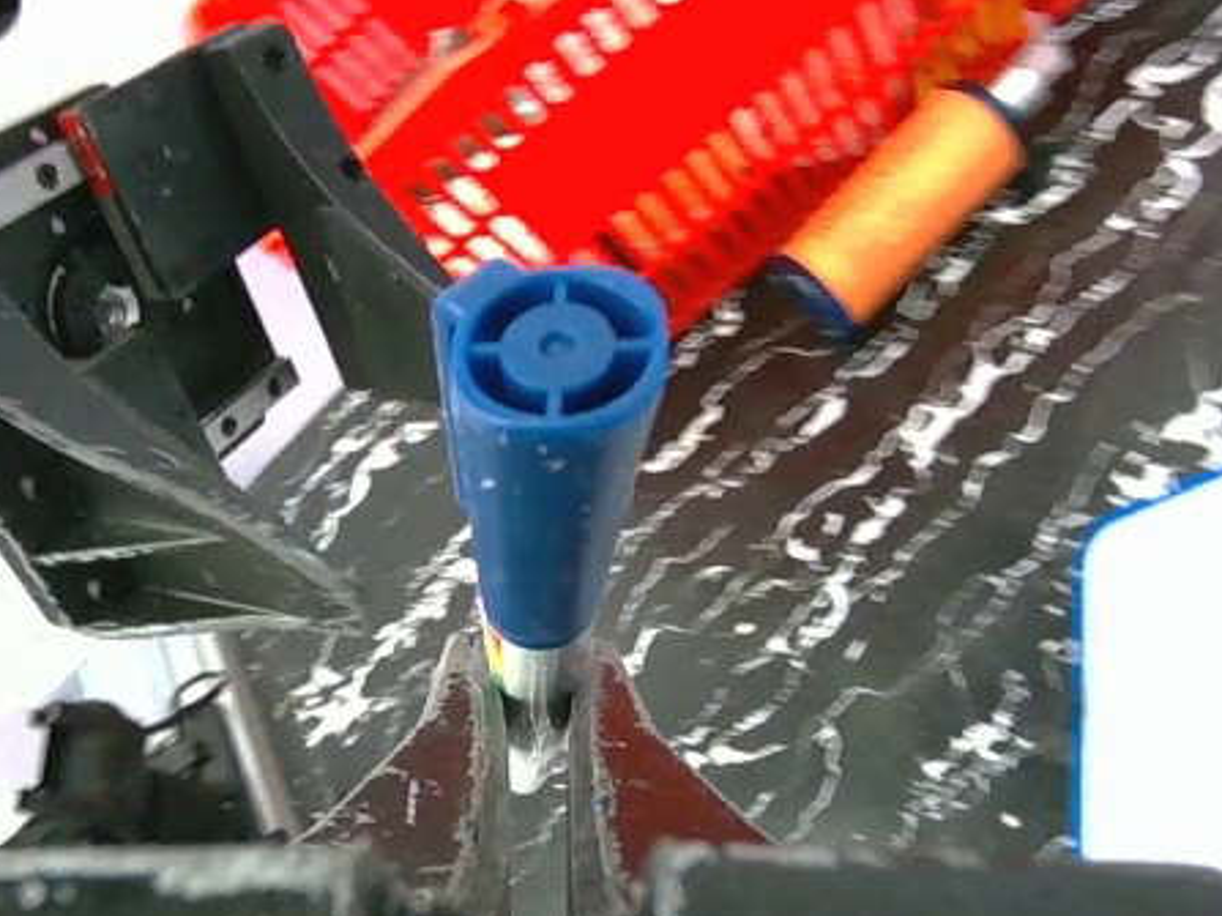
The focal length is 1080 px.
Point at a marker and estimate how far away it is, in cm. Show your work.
Position in the image: (958, 149)
Edges: (805, 308), (1056, 45)
Size in pixels = sqrt((1056 - 805)^2 + (308 - 45)^2) = 364 px
True size: about 18.3 cm
Distance from the camera = focal length * true size / size in pixels = 1080 * 18.3 / 364 = 54.3 cm
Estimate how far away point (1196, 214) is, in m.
0.498
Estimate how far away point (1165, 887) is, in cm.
3.4
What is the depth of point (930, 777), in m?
0.455
